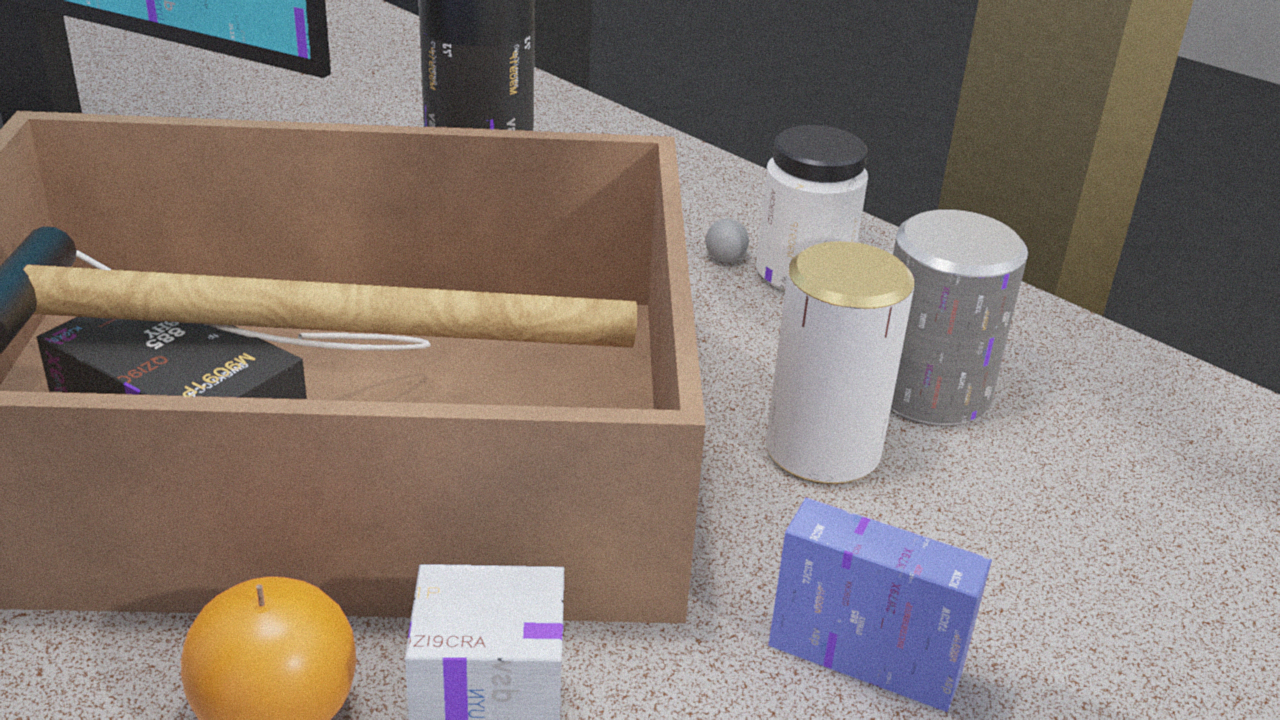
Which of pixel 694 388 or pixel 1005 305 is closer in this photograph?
pixel 694 388

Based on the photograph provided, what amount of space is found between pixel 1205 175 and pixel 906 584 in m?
2.372

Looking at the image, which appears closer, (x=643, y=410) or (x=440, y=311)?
(x=643, y=410)

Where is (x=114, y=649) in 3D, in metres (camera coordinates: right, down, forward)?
(-0.242, 0.133, 0.617)

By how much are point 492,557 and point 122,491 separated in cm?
16.7

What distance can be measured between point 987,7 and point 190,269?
1.299m

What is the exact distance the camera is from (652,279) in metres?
0.844

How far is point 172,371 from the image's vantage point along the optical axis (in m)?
0.667

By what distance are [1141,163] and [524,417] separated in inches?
63.30

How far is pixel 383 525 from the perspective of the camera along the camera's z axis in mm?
611

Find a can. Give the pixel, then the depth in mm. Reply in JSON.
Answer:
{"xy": [837, 360], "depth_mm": 696}

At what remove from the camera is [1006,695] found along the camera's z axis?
2.043 ft

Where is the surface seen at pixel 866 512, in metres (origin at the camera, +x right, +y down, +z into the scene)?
(0.123, 0.083, 0.727)

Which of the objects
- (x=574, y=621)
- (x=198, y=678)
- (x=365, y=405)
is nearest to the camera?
(x=198, y=678)

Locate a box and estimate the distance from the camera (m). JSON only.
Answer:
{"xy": [485, 643], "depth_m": 0.541}

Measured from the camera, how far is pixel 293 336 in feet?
2.741

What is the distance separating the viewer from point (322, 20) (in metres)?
0.818

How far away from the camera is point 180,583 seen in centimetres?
62.8

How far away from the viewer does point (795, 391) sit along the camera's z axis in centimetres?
71.9
